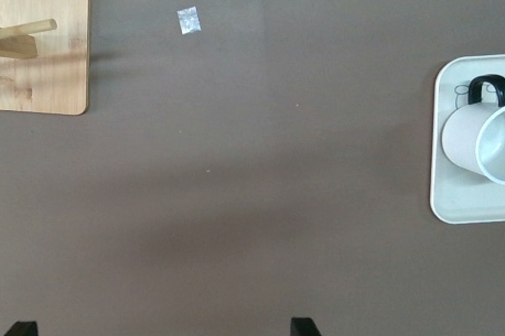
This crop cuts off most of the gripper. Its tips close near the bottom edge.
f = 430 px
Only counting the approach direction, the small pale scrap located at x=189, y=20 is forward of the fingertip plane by 0.388 meters.
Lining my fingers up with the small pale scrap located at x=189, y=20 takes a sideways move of 0.003 meters to the right.
